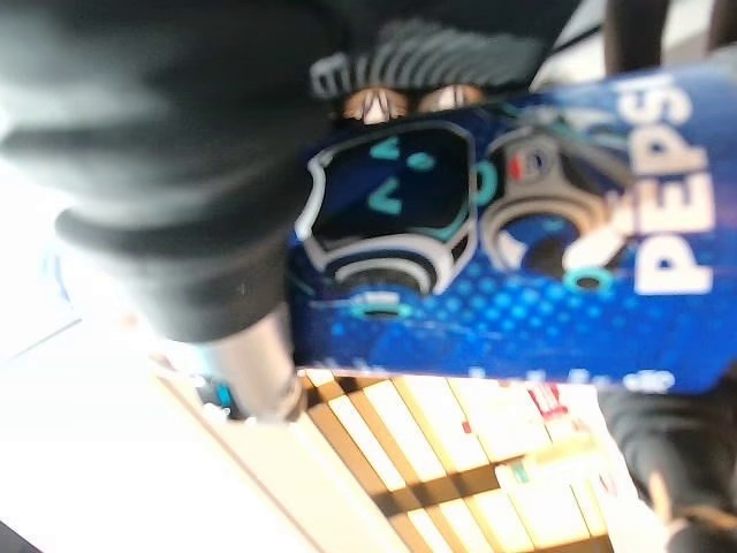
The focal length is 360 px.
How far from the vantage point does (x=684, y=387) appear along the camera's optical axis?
0.082 meters

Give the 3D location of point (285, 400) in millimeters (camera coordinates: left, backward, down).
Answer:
(18, -102, 30)

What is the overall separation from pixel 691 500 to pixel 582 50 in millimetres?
280

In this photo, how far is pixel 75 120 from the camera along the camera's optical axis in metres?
0.050

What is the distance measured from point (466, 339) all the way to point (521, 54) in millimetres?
64

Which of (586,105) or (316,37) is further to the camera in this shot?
(586,105)

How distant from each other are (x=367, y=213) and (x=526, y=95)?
0.144 ft

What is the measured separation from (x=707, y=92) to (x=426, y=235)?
5.6 centimetres

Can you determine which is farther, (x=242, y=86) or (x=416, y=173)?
(x=416, y=173)

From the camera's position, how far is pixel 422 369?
3.64 inches

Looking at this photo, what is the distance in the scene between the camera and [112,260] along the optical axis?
61mm

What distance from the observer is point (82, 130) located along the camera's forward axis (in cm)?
5.0

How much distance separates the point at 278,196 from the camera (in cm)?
6.1

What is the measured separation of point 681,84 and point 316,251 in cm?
7.8

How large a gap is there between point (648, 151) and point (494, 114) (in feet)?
0.101

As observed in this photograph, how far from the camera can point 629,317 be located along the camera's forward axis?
0.076m

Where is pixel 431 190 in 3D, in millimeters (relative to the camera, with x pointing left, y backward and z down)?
(-18, -82, -23)

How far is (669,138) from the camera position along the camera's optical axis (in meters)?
0.067

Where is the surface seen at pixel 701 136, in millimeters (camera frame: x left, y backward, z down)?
(-64, -65, -29)

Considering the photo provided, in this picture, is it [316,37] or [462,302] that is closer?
[316,37]

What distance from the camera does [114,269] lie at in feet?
0.203
